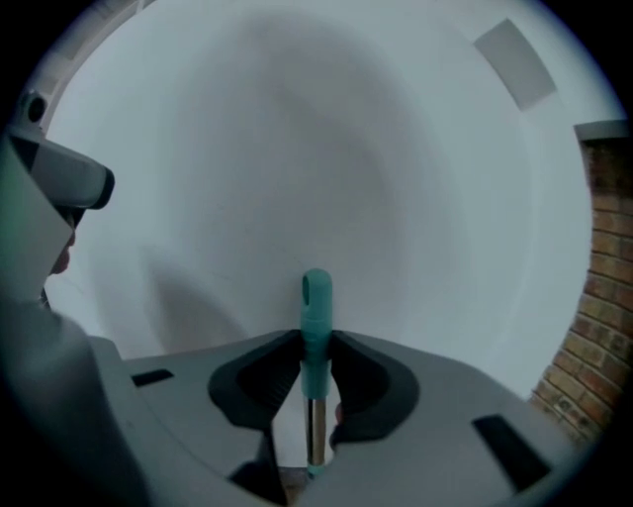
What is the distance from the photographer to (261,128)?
0.094 m

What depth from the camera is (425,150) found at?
0.354 ft

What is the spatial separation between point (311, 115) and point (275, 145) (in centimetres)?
3.9

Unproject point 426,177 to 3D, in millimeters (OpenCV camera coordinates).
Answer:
(103, -72, 113)

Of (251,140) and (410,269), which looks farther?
(410,269)

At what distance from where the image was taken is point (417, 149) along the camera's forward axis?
107 mm

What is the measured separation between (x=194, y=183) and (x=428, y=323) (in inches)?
10.97

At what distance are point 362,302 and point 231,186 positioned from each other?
0.147 m

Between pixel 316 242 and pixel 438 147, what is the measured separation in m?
0.160

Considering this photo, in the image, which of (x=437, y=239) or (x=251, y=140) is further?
(x=437, y=239)

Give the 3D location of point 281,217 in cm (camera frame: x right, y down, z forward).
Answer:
(-2.8, -2.8, 11.0)

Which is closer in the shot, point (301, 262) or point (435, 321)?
point (301, 262)

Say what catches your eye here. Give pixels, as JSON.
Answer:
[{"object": "mop handle", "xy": [316, 303]}]

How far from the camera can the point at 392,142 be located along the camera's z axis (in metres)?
0.105

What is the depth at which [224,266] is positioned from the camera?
0.371ft

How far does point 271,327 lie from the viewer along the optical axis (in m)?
0.125

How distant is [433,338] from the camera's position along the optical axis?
150 millimetres

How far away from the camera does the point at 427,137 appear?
0.345 feet
